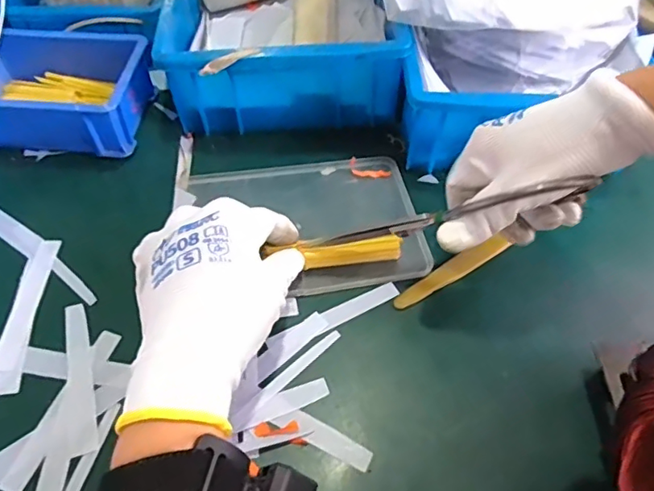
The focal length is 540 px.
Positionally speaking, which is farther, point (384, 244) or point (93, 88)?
point (93, 88)

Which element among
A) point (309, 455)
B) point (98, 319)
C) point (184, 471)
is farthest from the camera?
point (98, 319)

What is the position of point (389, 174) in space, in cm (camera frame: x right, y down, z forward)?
(5.2, -5.9, 44.3)

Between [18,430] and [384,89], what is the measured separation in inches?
13.67

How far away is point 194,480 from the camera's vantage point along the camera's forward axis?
9.25 inches

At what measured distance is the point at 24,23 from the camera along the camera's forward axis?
459 millimetres

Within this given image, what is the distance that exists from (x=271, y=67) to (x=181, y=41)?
4.40 inches

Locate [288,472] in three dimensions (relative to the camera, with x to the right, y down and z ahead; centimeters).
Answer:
(-2.0, 11.7, 28.4)

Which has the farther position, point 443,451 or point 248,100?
point 248,100

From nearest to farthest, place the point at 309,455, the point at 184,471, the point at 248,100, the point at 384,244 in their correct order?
the point at 184,471
the point at 309,455
the point at 384,244
the point at 248,100

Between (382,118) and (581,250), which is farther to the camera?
(382,118)

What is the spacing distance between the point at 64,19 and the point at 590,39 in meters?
0.443

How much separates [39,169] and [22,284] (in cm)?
11.1

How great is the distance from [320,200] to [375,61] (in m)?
0.116

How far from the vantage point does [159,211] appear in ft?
1.350

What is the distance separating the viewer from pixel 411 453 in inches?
12.63

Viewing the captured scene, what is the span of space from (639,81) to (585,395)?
0.643ft

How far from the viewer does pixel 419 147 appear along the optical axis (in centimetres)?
42.8

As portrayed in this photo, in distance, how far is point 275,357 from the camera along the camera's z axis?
0.351 metres

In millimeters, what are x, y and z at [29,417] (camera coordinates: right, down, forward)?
(-172, 99, 317)

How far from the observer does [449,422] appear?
334 millimetres

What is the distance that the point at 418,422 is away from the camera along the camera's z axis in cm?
33.2

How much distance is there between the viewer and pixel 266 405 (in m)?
0.332
